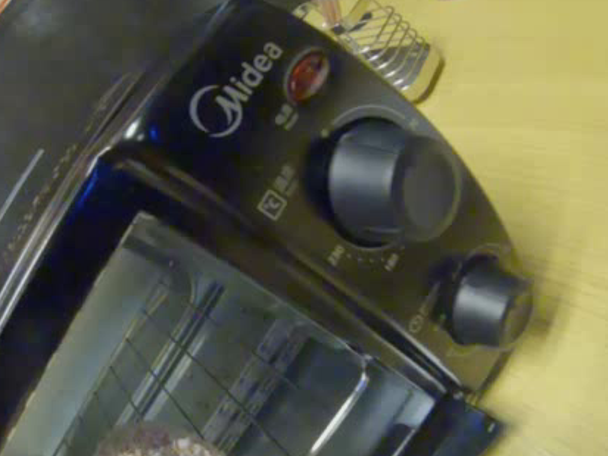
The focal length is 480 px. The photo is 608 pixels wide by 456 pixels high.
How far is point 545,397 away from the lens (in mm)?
175

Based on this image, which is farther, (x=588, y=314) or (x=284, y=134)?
(x=588, y=314)

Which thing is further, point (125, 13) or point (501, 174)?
point (125, 13)

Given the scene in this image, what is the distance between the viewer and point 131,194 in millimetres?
84

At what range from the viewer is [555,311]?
0.200m

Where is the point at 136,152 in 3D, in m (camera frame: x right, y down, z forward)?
(-0.028, -0.016, 0.082)

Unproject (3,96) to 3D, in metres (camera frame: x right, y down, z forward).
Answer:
(-0.348, -0.216, 0.504)

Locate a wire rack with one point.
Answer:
[383, 37]

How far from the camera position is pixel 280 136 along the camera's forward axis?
0.335 ft

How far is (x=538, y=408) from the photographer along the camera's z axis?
174 millimetres

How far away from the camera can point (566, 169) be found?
0.807 ft

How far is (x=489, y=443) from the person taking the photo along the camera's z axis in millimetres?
160

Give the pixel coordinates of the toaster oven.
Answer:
[287,287]

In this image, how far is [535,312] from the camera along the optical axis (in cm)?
20.7

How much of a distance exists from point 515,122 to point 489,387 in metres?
0.200

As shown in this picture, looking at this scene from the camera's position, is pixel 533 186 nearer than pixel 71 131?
Yes

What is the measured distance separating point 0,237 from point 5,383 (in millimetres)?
561

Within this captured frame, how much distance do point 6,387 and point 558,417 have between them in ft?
0.636
